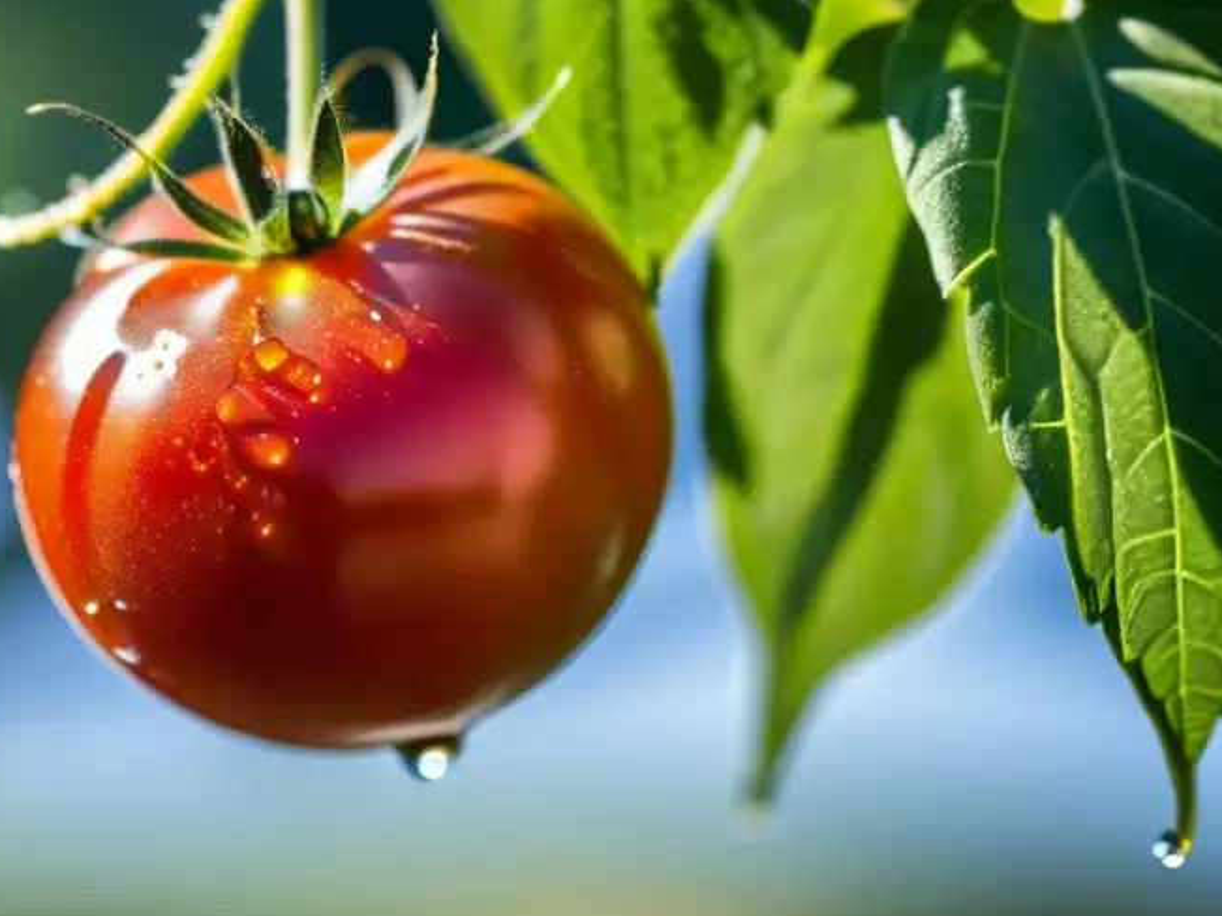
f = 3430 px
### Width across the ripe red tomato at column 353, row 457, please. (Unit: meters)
To grasp the ripe red tomato at column 353, row 457, the gripper must open about 0.063 m.

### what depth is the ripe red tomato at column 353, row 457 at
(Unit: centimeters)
The distance between the lens and the ripe red tomato at column 353, row 457 is 32.5 cm.

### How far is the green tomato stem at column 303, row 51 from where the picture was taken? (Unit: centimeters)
From where the picture was taken, the green tomato stem at column 303, row 51 is about 34.0 cm away.

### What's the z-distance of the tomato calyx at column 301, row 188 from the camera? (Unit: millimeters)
The tomato calyx at column 301, row 188 sits 335 mm from the camera.

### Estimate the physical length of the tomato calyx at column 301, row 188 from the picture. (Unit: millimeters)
Measured end to end, the tomato calyx at column 301, row 188 is approximately 52 mm.

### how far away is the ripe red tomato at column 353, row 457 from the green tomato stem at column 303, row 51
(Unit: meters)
From the green tomato stem at column 303, row 51 to the ripe red tomato at column 353, row 457 it is 0.043 m.

